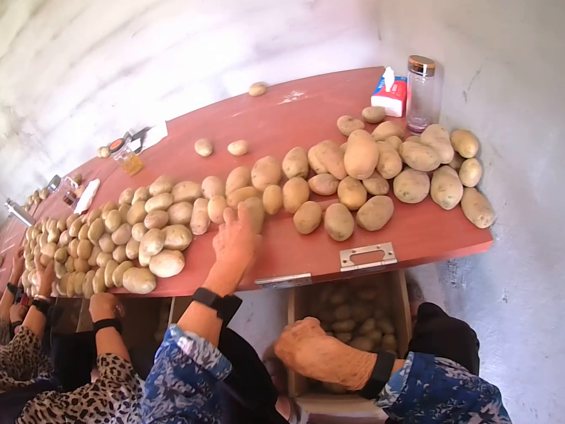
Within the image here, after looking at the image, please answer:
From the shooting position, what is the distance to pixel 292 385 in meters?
0.470

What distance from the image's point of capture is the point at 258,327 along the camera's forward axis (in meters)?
0.815

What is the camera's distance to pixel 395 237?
1.467ft

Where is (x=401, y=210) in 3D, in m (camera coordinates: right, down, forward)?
(0.230, -0.005, 0.469)

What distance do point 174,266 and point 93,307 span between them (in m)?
0.207

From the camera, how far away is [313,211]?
0.476 metres

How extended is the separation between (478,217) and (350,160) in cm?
27.2

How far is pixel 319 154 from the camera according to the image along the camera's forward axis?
20.26 inches

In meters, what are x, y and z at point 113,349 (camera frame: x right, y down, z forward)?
(-0.313, 0.248, 0.356)

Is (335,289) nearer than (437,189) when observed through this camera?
No

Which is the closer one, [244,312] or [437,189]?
[437,189]

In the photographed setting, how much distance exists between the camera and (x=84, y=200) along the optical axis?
2.620 feet

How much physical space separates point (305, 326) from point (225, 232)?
19.9cm

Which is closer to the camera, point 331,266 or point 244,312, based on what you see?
point 331,266

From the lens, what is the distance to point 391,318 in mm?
641

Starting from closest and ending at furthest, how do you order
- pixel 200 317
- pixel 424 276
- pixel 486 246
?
pixel 200 317 → pixel 486 246 → pixel 424 276

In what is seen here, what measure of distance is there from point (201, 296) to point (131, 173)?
65.9 centimetres

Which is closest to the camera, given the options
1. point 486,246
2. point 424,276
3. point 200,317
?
point 200,317

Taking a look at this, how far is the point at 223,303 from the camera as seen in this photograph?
0.407 m

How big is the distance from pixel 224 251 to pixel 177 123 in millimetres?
767

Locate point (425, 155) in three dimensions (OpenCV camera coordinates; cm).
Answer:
(25.5, -10.4, 41.0)

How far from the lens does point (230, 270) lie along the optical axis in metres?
0.365

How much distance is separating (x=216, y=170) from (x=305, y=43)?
21.82 inches
